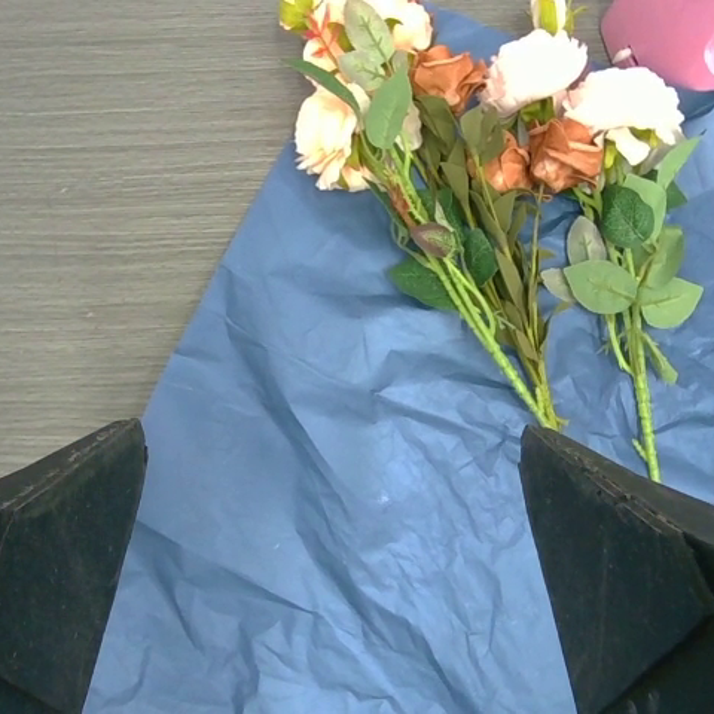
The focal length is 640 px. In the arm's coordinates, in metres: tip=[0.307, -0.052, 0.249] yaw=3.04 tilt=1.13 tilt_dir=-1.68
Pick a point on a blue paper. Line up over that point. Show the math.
Blue paper: at (330, 588)
Where the gripper would land: (324, 490)
Gap right in the picture ≈ 0.004 m
Gap up in the picture ≈ -0.052 m
Picture right, in the arm's axes = (cos(yaw), sin(yaw)) = (cos(3.04), sin(3.04)) = (-0.995, 0.101)
Picture up, in the arm's axes = (-sin(yaw), cos(yaw)) = (-0.101, -0.995)
Move = gap right · picture right + gap up · picture up = 0.004 · (-0.995, 0.101) + (-0.052) · (-0.101, -0.995) = (0.001, 0.052) m
New position = tip + move = (0.307, -0.052) + (0.001, 0.052) = (0.308, 0.000) m
Length of the move = √(0.001² + 0.052²) = 0.052 m
Lined up before the move (within 0.02 m)? 0.052 ≥ 0.02, so no
